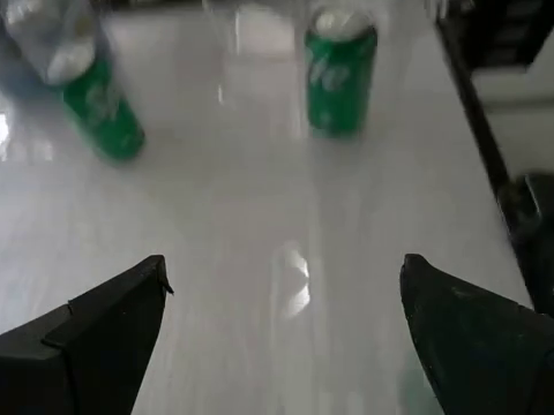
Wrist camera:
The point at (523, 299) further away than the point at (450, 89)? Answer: nope
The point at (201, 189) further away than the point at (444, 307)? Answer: yep
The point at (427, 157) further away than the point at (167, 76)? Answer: nope
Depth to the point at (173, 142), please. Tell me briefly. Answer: Approximately 44.0 centimeters.
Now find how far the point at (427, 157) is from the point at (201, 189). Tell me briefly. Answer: Approximately 23.8 centimeters.
